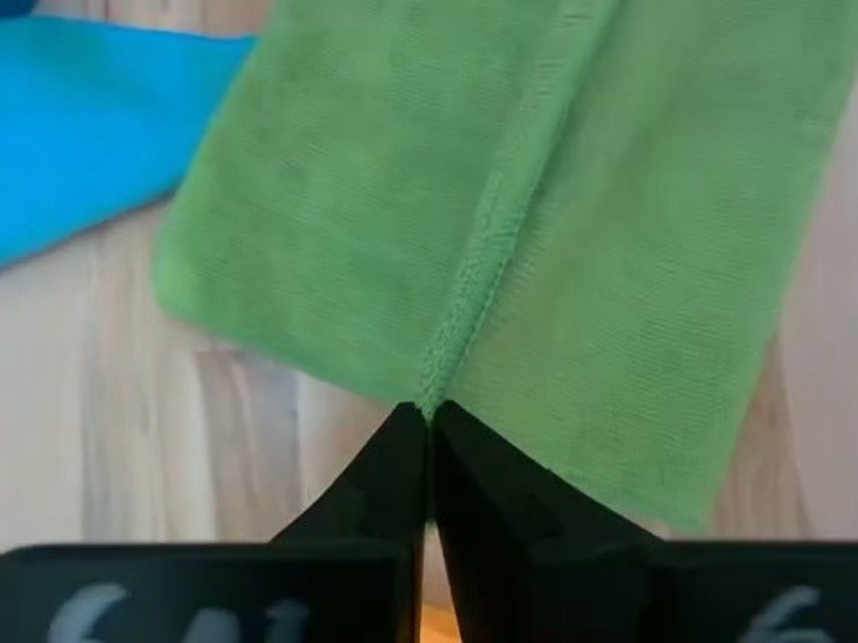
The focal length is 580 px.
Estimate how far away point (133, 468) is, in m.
0.223
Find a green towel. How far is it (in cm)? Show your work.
Pixel: (445, 143)
Endpoints: (236, 85), (789, 269)
Span in pixels = √((789 - 236)² + (269 - 85)²) = 583 px
True span ≈ 20.9 cm
Distance = focal length · true span / span in pixels = 580 · 20.9 / 583 = 20.8 cm
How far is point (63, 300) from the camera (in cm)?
23.3
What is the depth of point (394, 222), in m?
0.202
